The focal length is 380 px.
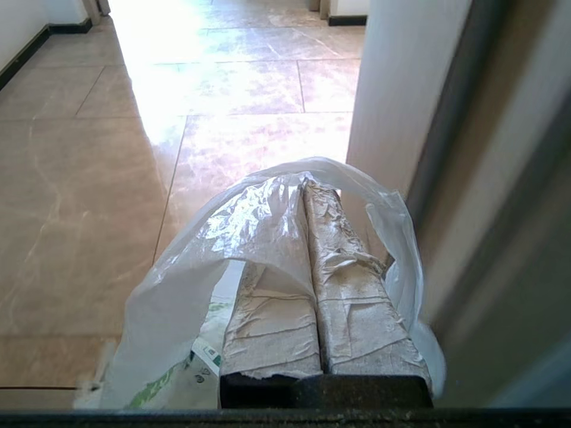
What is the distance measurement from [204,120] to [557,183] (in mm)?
1243

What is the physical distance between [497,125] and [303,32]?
1841 millimetres

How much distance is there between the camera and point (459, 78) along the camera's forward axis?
0.658 feet

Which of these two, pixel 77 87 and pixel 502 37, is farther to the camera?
pixel 77 87

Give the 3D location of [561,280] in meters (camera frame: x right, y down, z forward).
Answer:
(0.147, 0.036, 0.212)

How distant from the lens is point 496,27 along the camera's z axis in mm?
178

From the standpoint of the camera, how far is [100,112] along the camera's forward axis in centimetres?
133.7

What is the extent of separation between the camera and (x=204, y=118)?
4.306 ft

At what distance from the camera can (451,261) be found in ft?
0.772

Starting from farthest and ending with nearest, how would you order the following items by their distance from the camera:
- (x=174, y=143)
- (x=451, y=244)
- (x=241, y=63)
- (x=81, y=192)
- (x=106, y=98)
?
(x=241, y=63) → (x=106, y=98) → (x=174, y=143) → (x=81, y=192) → (x=451, y=244)

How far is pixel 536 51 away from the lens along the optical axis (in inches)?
6.15

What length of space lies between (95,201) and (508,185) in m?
1.052

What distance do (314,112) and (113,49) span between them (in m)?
1.024

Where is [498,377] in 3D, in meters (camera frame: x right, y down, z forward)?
(0.166, 0.129, 0.309)

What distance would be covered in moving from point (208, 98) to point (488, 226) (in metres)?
1.340

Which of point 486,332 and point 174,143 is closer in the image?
point 486,332

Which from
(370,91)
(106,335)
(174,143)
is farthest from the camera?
(174,143)

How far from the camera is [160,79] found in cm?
150.8

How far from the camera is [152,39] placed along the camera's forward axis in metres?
1.775

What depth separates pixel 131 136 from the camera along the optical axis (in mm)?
1240

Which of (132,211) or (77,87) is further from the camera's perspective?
(77,87)

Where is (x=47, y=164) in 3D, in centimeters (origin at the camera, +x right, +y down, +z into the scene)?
(-73.0, -15.2, 113.6)

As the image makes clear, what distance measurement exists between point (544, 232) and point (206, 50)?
1.742 meters
